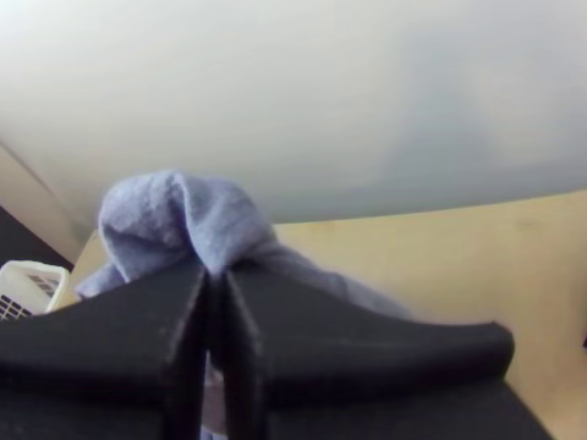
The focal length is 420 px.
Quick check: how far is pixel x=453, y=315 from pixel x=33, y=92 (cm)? 91.6cm
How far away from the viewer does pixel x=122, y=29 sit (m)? 0.582m
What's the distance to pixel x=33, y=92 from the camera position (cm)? 77.5cm
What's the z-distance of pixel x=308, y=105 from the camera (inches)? 25.0in
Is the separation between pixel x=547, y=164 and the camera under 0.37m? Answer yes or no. No
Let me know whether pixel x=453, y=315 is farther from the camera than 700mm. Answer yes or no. No
